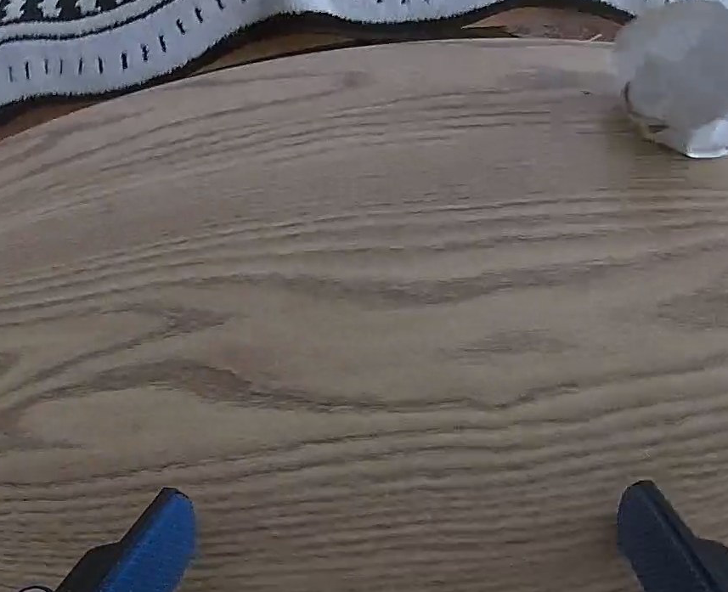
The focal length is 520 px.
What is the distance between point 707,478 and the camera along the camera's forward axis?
10.7 cm

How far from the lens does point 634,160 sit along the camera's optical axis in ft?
0.629

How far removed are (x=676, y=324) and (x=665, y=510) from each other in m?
0.073

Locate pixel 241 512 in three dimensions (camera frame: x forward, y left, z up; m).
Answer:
(0.119, 0.031, -0.053)

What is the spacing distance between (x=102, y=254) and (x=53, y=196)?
7.2cm

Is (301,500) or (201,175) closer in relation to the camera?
(301,500)

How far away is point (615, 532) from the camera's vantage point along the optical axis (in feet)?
0.340

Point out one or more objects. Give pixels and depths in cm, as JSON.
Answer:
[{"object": "table", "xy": [357, 320], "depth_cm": 15.3}]

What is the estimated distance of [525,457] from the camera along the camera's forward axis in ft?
0.392

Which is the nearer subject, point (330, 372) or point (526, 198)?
point (330, 372)

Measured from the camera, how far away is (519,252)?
163mm

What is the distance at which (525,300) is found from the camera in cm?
15.1

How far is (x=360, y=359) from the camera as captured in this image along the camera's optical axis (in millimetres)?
144

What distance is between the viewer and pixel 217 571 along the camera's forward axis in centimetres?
10.9

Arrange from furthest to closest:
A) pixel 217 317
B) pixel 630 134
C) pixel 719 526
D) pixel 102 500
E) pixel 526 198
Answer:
pixel 630 134 → pixel 526 198 → pixel 217 317 → pixel 102 500 → pixel 719 526

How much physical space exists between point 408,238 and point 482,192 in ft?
0.118

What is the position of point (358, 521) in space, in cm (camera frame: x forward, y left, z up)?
(11.4, 0.2, -5.3)

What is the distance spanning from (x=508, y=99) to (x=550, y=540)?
194mm
